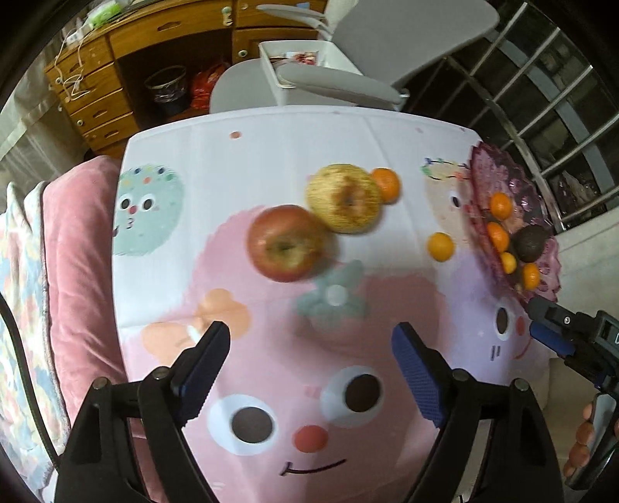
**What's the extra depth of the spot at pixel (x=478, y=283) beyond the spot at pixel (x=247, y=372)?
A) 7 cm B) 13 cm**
A

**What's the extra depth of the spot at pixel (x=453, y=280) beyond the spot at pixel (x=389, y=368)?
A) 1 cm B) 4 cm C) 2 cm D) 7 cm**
B

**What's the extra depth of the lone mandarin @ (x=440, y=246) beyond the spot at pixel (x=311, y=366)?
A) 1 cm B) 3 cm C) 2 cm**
B

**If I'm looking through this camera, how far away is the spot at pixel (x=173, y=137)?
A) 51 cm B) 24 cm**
B

